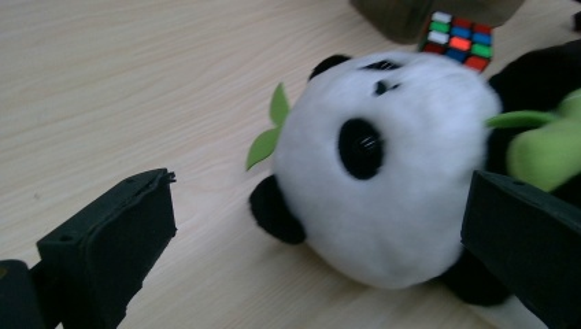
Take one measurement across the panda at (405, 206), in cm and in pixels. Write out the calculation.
Real size ≈ 11.6 cm
Endpoints: (393, 289), (428, 54)
Apparent size = √((428 − 393)² + (289 − 54)²) = 238 px
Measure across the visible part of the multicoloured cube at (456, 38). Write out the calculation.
Real size ≈ 5.5 cm
Endpoints: (428, 29), (491, 51)
Apparent size = √((491 − 428)² + (51 − 29)²) = 67 px
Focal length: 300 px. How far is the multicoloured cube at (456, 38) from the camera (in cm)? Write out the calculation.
Distance = focal length × real size / apparent size = 300 × 5.5 / 67 = 24.6 cm
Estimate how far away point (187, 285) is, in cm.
17.8
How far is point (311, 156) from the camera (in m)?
0.147
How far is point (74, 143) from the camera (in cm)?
23.1
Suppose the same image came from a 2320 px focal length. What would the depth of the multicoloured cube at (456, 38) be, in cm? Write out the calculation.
Distance = focal length × real size / apparent size = 2320 × 5.5 / 67 = 190.4 cm
